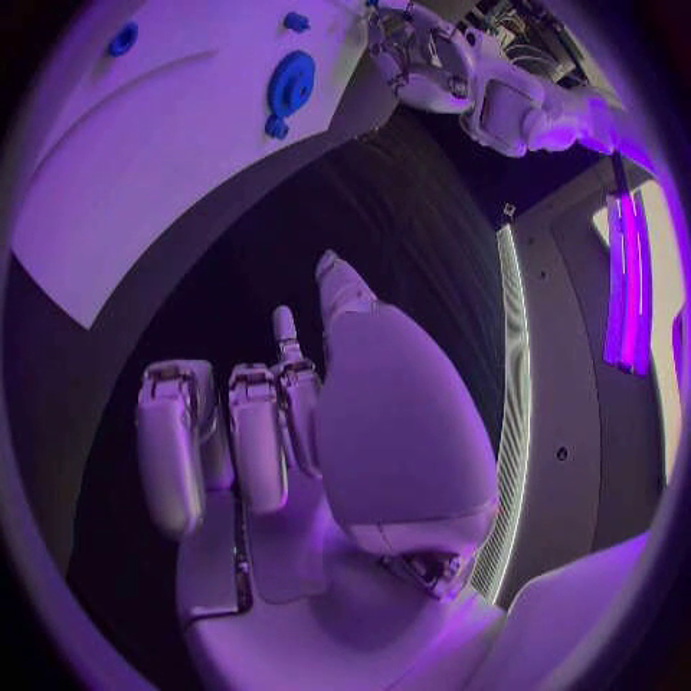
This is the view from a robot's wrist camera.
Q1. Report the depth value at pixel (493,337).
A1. 1341mm

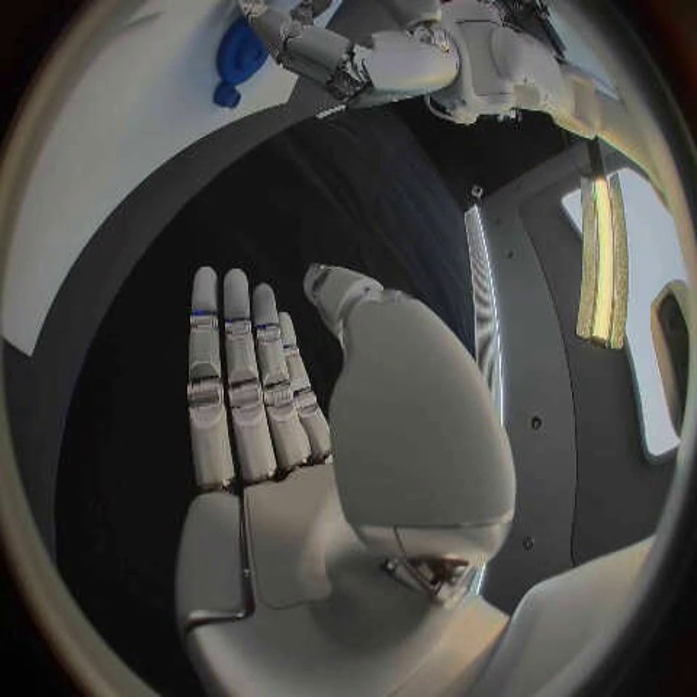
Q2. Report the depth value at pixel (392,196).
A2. 1103mm

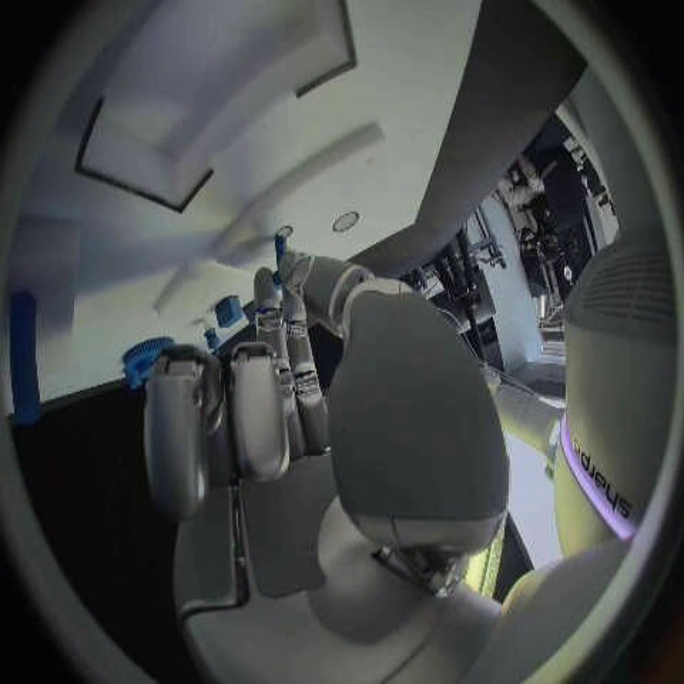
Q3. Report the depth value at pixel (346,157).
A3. 80mm

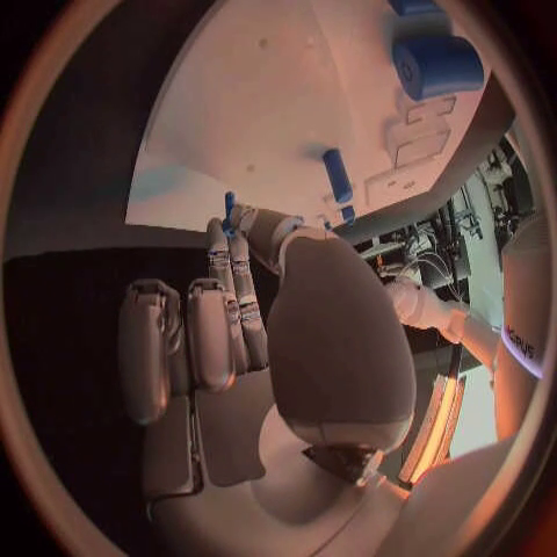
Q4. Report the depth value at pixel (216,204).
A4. 172mm

